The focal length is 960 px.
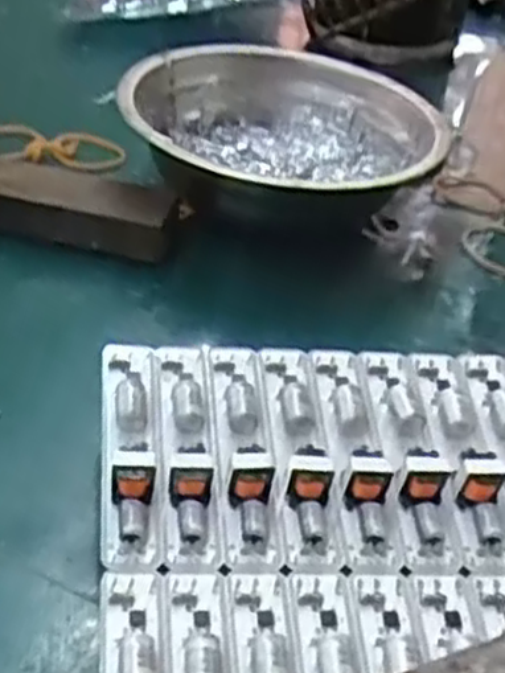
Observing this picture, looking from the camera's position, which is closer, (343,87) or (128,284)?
(128,284)

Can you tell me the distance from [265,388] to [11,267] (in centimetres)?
12.6

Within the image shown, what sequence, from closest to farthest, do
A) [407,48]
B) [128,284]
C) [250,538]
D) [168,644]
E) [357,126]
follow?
[168,644] < [250,538] < [128,284] < [357,126] < [407,48]

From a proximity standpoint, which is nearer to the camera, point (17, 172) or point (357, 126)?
point (17, 172)

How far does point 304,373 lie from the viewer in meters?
0.280

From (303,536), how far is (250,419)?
3.7cm

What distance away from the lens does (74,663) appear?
21.6 centimetres

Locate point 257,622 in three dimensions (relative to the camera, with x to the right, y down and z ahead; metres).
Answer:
(0.001, 0.067, 0.220)

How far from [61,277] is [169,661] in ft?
0.567

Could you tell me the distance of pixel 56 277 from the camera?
346mm

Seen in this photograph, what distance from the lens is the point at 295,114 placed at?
1.456 feet

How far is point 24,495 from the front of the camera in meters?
0.257

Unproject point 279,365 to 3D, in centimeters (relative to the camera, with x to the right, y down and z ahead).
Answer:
(0.8, 0.9, 28.0)

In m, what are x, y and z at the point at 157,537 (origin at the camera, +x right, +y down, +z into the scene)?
(-0.023, 0.050, 0.233)

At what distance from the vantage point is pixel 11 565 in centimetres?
23.6

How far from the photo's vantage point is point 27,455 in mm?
270

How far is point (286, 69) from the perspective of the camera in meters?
0.438

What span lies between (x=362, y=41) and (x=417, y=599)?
0.396m

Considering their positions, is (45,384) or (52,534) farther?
(45,384)

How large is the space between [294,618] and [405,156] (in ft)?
0.780

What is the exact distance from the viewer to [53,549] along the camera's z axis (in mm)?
243

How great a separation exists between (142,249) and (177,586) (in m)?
0.163

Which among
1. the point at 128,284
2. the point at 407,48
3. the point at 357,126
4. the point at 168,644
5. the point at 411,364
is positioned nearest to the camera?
the point at 168,644
